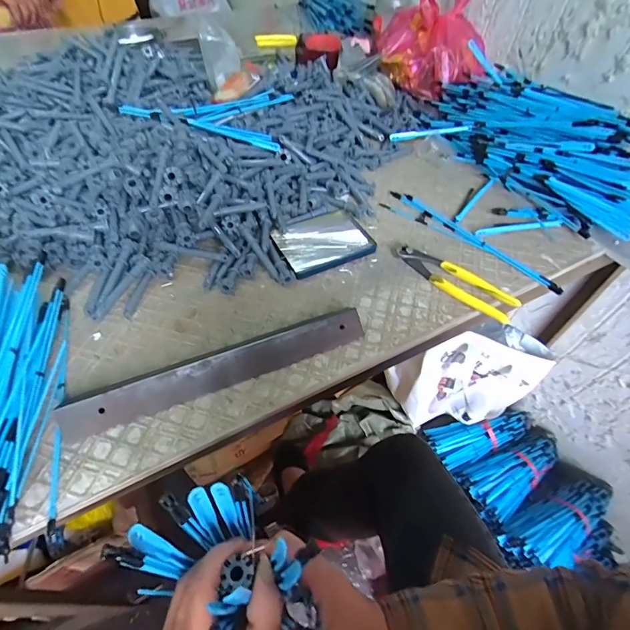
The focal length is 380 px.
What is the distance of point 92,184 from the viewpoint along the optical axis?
47.3 cm

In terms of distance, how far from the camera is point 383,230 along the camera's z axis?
0.563 metres

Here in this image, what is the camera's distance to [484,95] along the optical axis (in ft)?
2.279

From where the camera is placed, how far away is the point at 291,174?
0.598 meters

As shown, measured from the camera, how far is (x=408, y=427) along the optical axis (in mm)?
950

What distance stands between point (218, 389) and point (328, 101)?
21.48 inches

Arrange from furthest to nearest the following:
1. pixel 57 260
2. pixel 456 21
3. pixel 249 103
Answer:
pixel 456 21 → pixel 249 103 → pixel 57 260

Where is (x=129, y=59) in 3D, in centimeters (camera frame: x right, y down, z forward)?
(-32.0, -43.9, 64.9)

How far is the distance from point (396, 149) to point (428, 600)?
0.664m

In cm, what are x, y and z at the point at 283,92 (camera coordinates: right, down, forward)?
(-5.4, -39.1, 66.2)

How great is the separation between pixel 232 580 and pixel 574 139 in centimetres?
72.6

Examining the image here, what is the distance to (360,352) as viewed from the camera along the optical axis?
0.431 m

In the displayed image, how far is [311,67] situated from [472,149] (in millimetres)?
358

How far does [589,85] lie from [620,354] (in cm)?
50.7

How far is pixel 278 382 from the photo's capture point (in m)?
0.403

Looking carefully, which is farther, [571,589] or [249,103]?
[249,103]

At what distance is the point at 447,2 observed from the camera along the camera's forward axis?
0.830 m

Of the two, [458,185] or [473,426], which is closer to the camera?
[458,185]

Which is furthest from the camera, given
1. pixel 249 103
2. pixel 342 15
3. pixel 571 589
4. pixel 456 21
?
pixel 342 15

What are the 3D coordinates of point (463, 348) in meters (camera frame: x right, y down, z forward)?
(0.314, 0.071, 0.798)

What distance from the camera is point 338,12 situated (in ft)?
3.441

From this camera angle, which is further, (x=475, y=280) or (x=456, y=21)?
(x=456, y=21)

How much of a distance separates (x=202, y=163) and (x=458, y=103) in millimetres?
496
